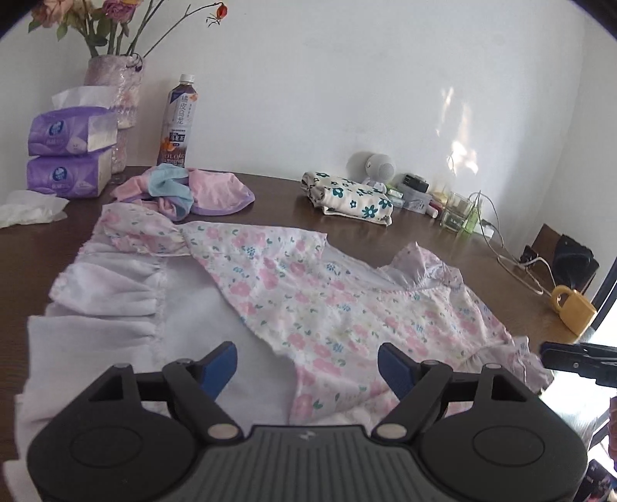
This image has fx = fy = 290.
Which one's nearer, the spot at pixel <97, 175> or the spot at pixel <359, 348>?
Answer: the spot at pixel <359, 348>
If I'm looking through this camera, how far away is the spot at pixel <353, 331>?
Answer: approx. 10.6 inches
Which is nearer to the camera, would you say: the spot at pixel <392, 293> or the spot at pixel <260, 223>?
Answer: the spot at pixel <392, 293>
